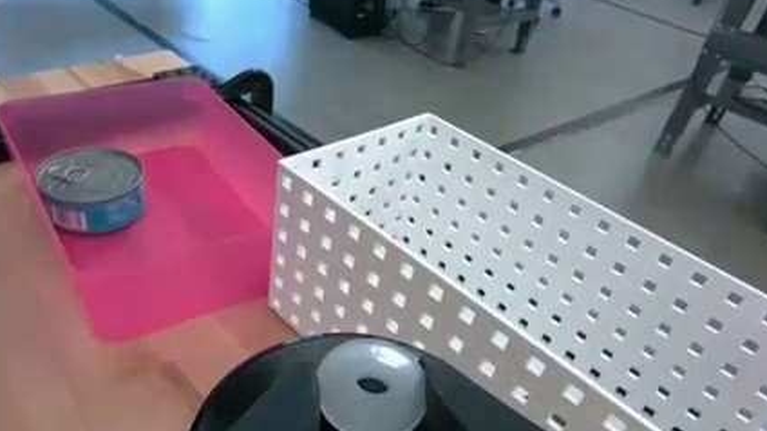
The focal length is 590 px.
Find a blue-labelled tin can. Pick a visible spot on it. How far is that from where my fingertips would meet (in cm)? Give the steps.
Where the fingertips would meet: at (379, 393), depth ≈ 10.9 cm
Blue-labelled tin can: at (91, 180), depth ≈ 47.8 cm
Forward = object depth − fingertip depth = 47.8 − 10.9 = 36.9 cm
Right of the fingertips ≈ -19.8 cm
Down from the fingertips ≈ -11.0 cm
Distance = √(forward² + right² + down²) = √(36.9² + (-19.8)² + (-11.0)²) = 43.3 cm
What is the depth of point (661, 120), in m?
3.036
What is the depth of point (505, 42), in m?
3.647
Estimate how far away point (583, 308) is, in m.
0.392
